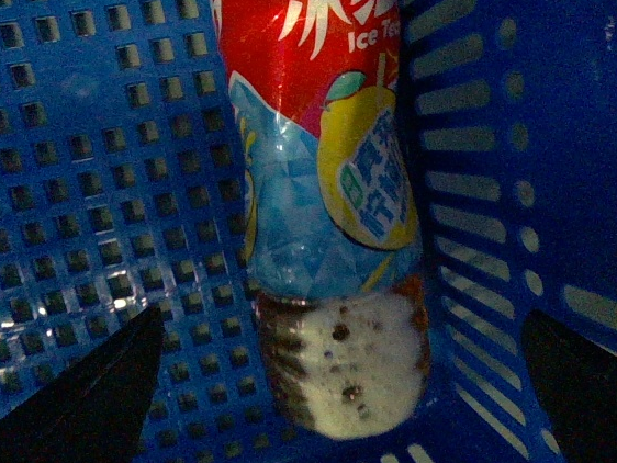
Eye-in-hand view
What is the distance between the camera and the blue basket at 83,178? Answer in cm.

17.0

